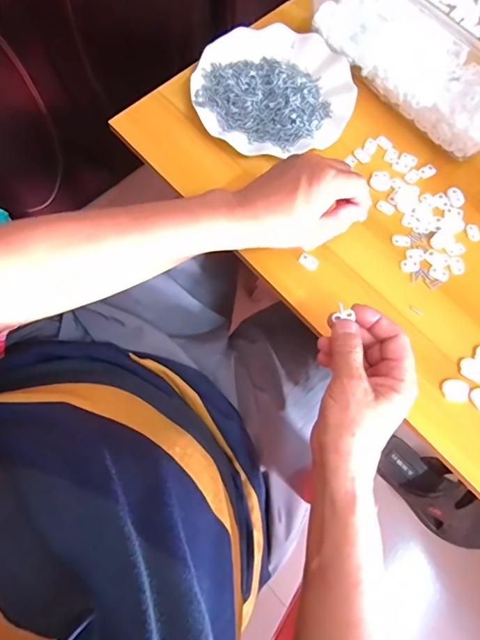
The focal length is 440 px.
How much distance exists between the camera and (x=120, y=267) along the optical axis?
365mm

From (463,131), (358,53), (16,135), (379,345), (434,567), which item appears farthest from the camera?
(434,567)

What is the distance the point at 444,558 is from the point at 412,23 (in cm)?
96.0

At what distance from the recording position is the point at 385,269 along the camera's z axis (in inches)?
17.95

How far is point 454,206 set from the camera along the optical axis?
0.476m

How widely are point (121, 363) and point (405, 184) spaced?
36.1cm

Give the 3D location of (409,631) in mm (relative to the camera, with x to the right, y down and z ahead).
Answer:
(332, 607, 881)

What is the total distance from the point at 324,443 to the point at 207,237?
7.70 inches

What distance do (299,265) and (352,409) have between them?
0.569ft

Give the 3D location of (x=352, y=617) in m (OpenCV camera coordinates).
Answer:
(0.078, 0.208, 0.315)

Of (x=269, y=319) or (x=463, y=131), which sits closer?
(x=463, y=131)

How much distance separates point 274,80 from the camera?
50.3 centimetres

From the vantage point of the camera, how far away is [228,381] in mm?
479

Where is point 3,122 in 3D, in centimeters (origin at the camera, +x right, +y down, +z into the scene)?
(-40.0, -33.4, 72.4)

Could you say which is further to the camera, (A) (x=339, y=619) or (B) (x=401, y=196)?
(B) (x=401, y=196)

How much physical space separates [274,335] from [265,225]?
7.18 inches

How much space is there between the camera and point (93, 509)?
0.868 feet

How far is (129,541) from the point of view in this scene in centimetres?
26.0

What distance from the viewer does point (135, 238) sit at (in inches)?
14.07

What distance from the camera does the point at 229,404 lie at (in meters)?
0.448

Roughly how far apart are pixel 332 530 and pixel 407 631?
76.0 centimetres

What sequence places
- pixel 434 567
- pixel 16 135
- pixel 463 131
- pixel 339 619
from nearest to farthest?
pixel 339 619 → pixel 463 131 → pixel 16 135 → pixel 434 567
